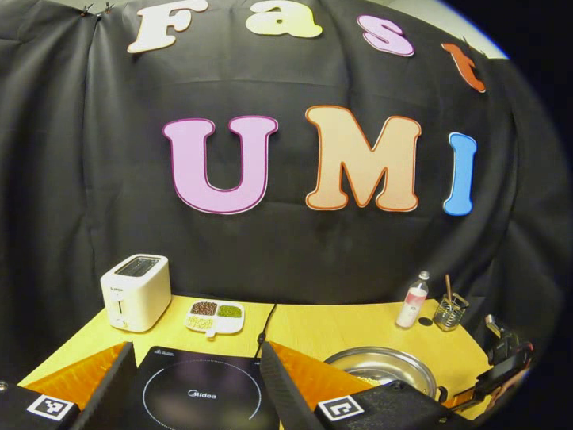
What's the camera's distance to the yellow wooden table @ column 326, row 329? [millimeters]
603mm

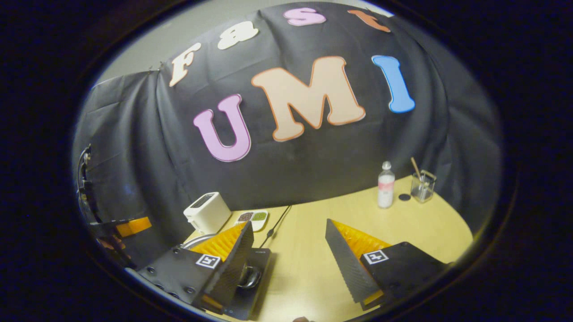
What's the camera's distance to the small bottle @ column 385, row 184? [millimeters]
393mm

